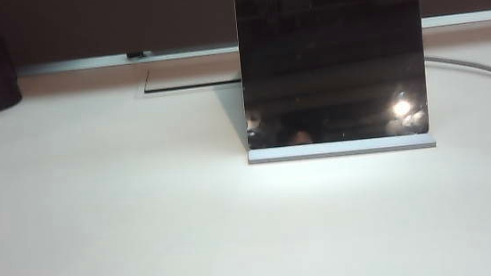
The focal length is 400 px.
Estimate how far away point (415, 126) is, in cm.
44.1
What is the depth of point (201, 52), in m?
0.726
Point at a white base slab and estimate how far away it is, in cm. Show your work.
Location: (409, 141)
Edges: (248, 157), (434, 139)
Size in pixels = √((434 - 248)² + (157 - 139)²) = 187 px
Physical size ≈ 19.7 cm
Depth = focal length × physical size / size in pixels = 400 × 19.7 / 187 = 42.1 cm
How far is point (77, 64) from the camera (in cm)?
72.1
